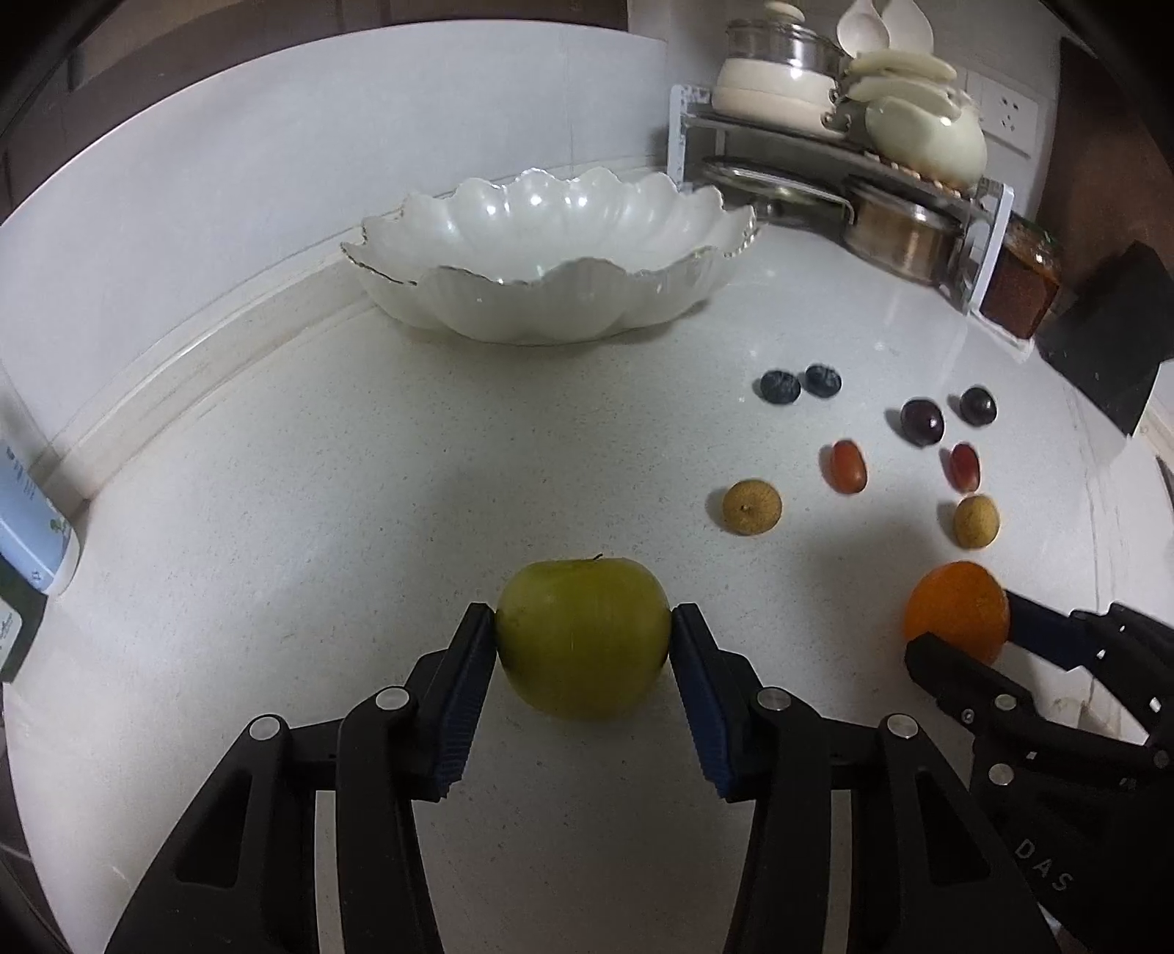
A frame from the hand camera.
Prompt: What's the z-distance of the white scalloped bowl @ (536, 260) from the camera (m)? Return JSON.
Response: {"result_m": 0.333}

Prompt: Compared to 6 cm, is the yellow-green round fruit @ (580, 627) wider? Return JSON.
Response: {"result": false}

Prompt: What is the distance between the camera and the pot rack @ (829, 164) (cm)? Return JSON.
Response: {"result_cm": 45.6}

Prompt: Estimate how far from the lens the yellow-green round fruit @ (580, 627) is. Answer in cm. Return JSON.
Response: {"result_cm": 10.1}

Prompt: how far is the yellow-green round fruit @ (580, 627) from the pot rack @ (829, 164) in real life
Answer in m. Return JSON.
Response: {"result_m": 0.736}

